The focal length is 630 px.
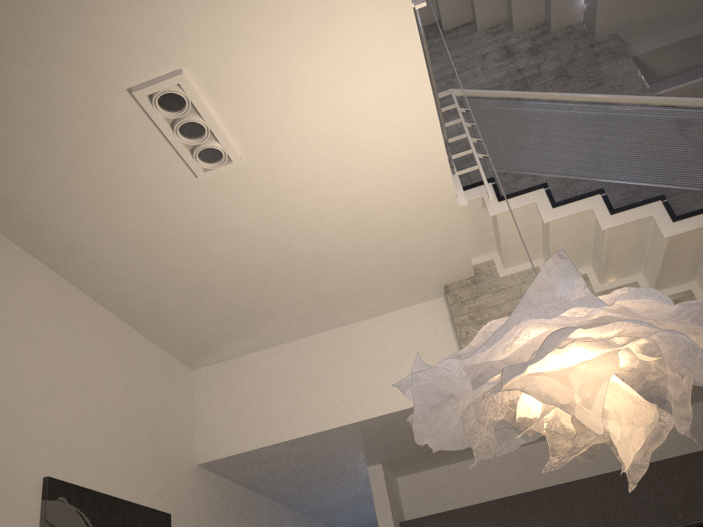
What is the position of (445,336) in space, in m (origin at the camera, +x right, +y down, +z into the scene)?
(0.73, 0.56, 4.82)

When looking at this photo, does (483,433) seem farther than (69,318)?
No

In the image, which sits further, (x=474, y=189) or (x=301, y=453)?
(x=301, y=453)

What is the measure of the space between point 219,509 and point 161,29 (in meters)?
3.78

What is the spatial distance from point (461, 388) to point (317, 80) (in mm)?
1827

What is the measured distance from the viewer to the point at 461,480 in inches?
238

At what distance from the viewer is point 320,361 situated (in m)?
5.01

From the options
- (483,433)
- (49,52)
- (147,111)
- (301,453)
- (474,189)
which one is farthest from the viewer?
(301,453)

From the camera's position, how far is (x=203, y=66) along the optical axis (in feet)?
9.42

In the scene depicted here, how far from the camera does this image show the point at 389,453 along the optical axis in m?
5.49

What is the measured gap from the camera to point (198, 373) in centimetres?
529

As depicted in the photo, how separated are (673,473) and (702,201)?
2.33 meters

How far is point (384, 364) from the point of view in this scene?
485cm

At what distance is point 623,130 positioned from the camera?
13.2 feet

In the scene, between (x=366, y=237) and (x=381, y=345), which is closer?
(x=366, y=237)

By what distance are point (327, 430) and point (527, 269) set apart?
76.0 inches

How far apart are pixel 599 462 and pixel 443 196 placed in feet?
11.2

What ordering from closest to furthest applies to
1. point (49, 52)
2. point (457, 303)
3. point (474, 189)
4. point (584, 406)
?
1. point (584, 406)
2. point (49, 52)
3. point (474, 189)
4. point (457, 303)

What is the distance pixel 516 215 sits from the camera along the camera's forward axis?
4188 mm

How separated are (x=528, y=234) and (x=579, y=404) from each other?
2.86 m

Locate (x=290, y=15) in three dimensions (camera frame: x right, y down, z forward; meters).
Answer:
(-0.26, -1.05, 2.74)

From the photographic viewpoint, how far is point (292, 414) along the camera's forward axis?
15.9 ft

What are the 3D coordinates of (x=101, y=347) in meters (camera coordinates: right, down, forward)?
(-1.65, 0.55, 4.12)
